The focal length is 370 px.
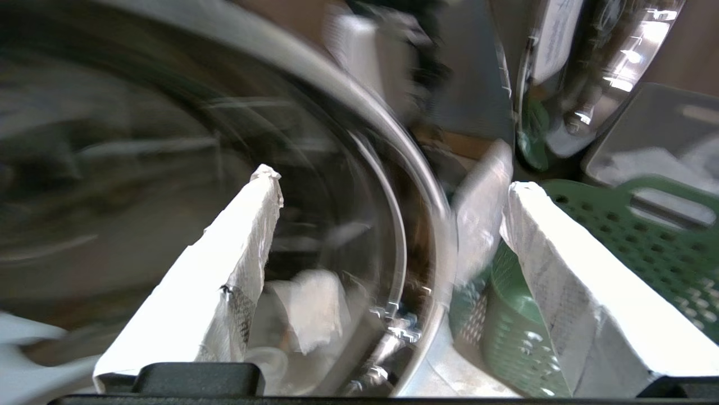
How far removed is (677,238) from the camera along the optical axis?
0.531m

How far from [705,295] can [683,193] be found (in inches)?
7.21

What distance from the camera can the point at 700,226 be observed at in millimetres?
506

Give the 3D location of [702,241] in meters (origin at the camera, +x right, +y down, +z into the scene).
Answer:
(0.494, 0.045, 0.512)

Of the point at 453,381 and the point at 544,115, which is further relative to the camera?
the point at 453,381

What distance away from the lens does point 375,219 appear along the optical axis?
361mm

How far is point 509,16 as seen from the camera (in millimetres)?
314

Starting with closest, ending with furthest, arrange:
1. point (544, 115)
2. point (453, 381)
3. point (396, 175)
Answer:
point (396, 175) < point (544, 115) < point (453, 381)

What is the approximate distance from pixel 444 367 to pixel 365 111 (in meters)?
0.582

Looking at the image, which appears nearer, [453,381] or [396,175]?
[396,175]

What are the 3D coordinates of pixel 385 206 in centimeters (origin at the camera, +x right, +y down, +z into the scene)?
(2.7, -0.3, 35.0)

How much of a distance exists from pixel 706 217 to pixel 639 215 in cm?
7.3

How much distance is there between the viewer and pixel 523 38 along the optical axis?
335mm

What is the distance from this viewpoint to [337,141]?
31.0cm

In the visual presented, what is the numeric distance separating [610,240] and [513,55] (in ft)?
1.350

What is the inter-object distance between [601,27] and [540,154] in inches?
6.98

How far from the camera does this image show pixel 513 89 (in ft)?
1.233

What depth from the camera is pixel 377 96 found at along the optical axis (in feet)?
0.927

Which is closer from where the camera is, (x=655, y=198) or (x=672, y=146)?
(x=655, y=198)

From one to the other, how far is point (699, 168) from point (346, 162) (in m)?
0.794

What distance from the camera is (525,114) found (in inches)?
16.77

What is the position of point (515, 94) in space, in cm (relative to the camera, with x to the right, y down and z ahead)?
(16.8, -12.2, 38.3)

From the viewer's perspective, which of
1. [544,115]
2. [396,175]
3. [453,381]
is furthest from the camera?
[453,381]
